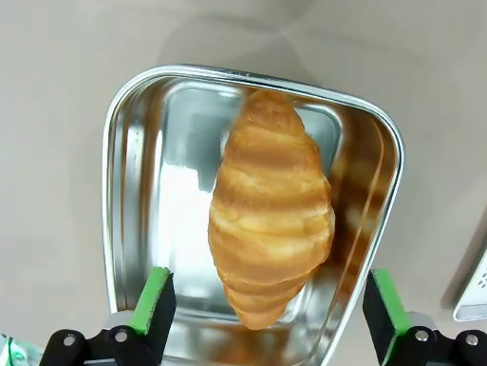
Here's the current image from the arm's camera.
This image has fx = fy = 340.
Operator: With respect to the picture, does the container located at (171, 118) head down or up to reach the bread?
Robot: Down.
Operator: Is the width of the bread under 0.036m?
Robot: No.
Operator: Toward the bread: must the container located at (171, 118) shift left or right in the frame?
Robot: Right.
